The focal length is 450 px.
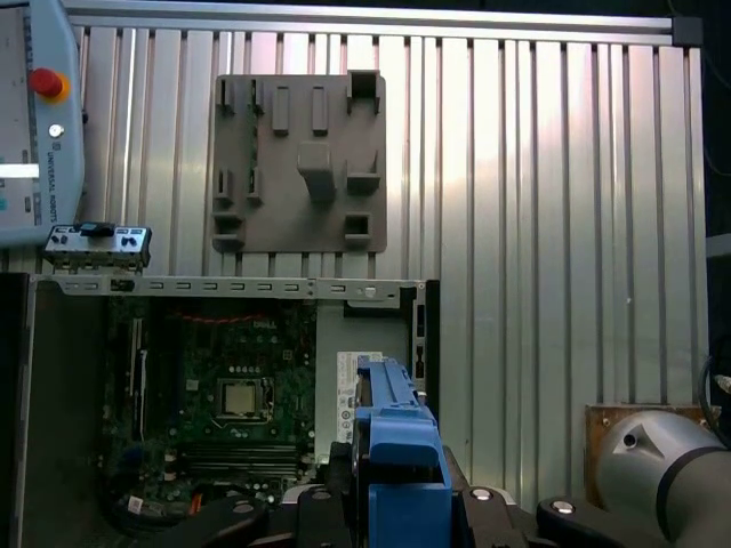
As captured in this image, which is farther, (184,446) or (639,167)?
(639,167)

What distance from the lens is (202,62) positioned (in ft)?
1.813

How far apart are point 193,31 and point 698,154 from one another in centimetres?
65.3

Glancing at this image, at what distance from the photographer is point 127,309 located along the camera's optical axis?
0.514 m

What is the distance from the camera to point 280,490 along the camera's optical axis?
1.639 ft

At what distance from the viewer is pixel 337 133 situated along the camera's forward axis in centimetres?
54.1

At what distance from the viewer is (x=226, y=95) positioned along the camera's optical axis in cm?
52.7

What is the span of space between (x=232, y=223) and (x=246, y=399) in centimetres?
20.0

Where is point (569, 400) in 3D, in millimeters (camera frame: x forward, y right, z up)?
(539, 244, -145)

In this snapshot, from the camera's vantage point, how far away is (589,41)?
22.38 inches

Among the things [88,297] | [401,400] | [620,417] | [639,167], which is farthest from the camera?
[639,167]

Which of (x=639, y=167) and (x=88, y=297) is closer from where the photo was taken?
(x=88, y=297)

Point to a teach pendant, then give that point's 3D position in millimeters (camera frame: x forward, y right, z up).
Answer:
[34, 113], at (503, -373, 188)

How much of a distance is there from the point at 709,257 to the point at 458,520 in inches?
50.37

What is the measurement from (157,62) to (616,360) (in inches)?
26.38

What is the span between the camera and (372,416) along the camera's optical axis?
0.133 meters

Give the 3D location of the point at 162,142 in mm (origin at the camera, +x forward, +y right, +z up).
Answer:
(545, -247, 167)

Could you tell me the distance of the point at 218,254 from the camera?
1.760 feet
